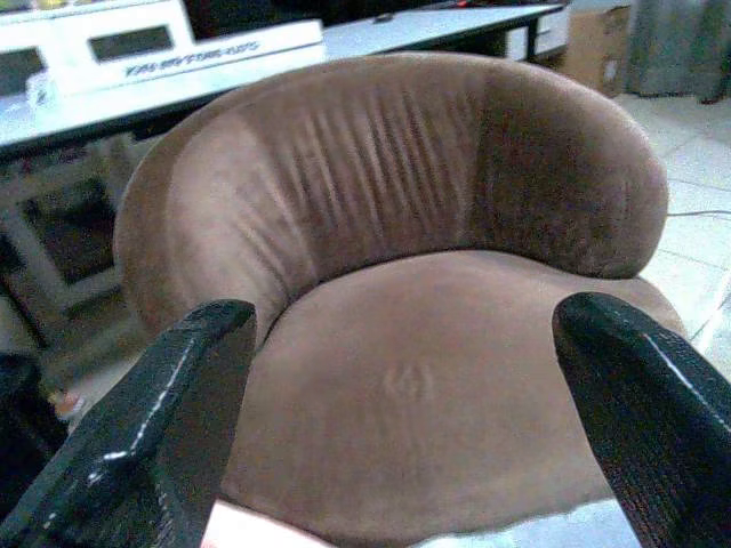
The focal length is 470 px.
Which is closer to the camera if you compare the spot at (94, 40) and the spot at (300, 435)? spot at (300, 435)
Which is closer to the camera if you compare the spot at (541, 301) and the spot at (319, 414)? spot at (319, 414)
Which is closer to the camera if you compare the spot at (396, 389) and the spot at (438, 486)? spot at (438, 486)
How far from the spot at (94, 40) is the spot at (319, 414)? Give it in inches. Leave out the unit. 51
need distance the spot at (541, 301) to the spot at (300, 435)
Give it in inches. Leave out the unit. 17
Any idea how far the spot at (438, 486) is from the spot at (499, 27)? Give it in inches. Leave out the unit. 45
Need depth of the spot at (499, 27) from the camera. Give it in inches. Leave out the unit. 47
